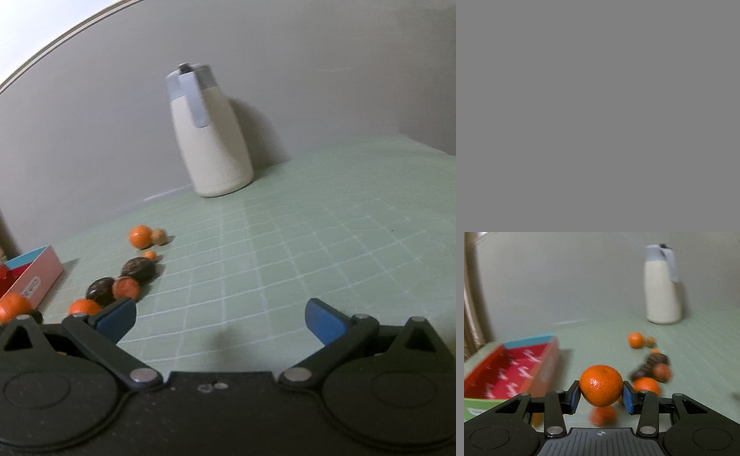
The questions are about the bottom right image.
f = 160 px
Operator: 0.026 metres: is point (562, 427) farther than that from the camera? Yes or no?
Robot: yes
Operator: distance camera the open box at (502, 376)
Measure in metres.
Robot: about 0.335 metres
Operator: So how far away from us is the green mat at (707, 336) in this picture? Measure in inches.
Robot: about 15.0 inches
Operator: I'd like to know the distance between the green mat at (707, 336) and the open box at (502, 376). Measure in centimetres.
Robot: about 56.3 centimetres
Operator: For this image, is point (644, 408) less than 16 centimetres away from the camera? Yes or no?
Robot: yes
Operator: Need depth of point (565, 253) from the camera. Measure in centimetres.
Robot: about 54.3 centimetres
